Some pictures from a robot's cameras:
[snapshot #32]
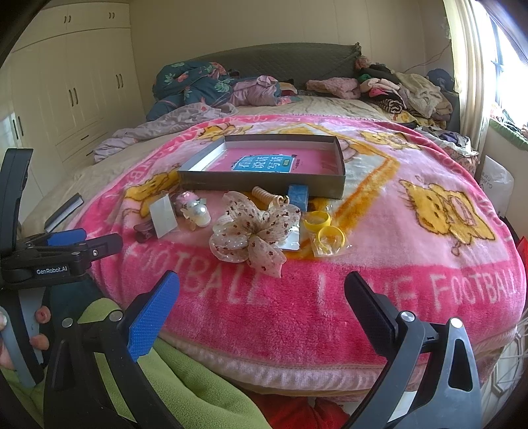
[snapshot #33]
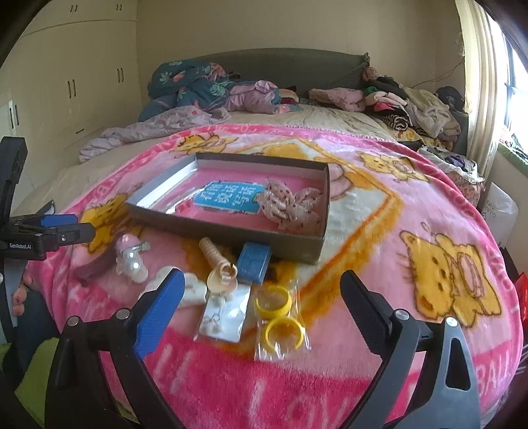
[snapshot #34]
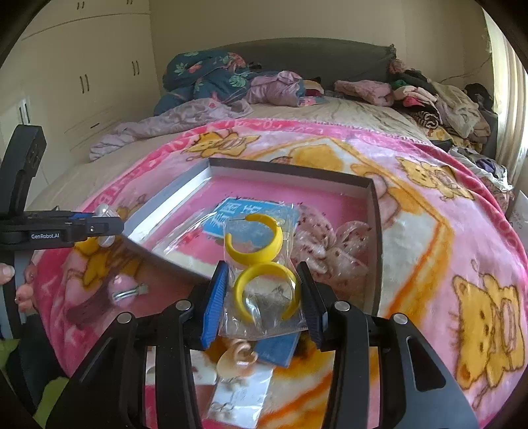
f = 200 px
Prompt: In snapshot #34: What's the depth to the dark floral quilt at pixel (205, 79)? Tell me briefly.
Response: 106.1 cm or so.

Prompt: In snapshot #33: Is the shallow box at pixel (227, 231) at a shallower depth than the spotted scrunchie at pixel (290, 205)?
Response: yep

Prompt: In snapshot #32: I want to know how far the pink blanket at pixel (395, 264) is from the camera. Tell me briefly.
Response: Its depth is about 20.3 cm.

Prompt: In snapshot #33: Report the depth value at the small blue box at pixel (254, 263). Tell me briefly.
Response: The depth is 21.0 cm.

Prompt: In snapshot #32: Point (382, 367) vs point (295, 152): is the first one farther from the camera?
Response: nope

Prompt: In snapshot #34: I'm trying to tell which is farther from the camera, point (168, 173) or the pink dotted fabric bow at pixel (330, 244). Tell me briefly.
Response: Point (168, 173) is further.

